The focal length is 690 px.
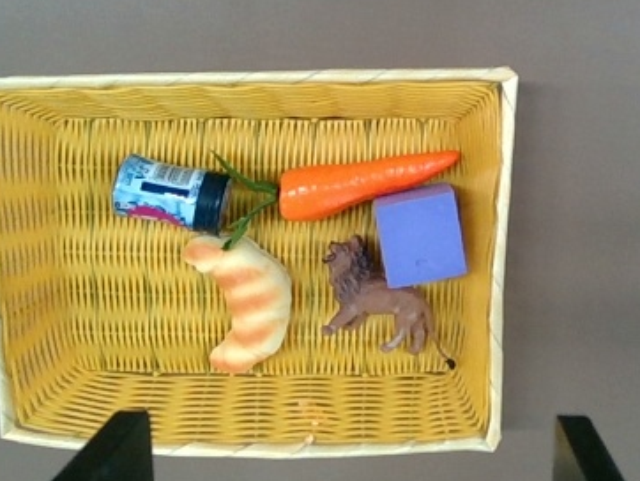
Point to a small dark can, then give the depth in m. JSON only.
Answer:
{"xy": [167, 191], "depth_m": 0.518}

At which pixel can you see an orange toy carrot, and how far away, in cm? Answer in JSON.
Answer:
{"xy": [366, 183], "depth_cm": 51.9}

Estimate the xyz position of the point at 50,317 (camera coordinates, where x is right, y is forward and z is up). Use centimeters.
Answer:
(-21.8, 59.6, -6.1)

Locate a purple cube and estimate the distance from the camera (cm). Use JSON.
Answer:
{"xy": [419, 234], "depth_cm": 49.2}

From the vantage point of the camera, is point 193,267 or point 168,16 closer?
point 168,16

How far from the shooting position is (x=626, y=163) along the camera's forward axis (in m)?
0.520

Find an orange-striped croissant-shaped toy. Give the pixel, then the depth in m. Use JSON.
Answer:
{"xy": [244, 303], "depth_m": 0.543}

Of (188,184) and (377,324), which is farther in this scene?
(377,324)

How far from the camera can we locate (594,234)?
53.8 centimetres

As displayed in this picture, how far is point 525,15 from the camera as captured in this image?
1.640 ft

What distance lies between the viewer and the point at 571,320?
560 millimetres

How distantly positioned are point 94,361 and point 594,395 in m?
0.427

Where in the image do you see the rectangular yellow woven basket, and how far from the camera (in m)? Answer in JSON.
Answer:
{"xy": [48, 285], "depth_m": 0.591}

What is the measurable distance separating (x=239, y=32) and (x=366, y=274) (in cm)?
21.3

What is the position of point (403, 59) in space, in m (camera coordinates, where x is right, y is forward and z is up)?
(0.065, 0.520, 0.141)

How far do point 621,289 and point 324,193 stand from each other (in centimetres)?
25.9

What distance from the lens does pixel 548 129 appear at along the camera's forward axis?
52.1 cm

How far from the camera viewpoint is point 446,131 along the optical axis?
527 millimetres

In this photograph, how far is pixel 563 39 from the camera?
0.502 m

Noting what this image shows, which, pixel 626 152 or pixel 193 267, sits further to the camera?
pixel 193 267

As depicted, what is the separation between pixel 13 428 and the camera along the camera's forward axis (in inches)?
22.60

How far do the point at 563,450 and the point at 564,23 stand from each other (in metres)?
0.440
